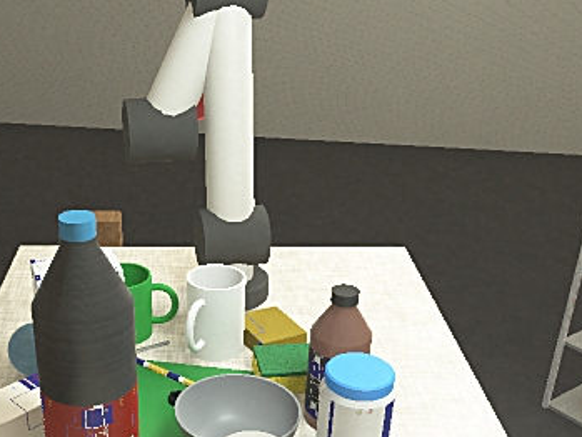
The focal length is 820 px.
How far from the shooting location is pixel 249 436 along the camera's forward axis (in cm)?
71.8

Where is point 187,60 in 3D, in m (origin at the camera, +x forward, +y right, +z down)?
(1.095, -0.137, -0.206)

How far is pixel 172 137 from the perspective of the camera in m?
1.11

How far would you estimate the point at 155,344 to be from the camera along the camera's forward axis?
3.471 feet

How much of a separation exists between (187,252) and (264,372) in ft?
1.40

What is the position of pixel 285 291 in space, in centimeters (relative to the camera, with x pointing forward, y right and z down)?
(123.4, -0.8, 10.9)

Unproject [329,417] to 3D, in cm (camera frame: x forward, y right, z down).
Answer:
(75.9, 3.6, 18.6)

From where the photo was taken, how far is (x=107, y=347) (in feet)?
2.15

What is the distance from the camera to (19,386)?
803mm

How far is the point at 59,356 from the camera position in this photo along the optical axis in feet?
2.13

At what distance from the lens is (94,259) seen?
2.134ft

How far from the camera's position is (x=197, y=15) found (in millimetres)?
1084

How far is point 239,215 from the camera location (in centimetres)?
113.8

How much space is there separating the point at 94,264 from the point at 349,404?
0.27 metres
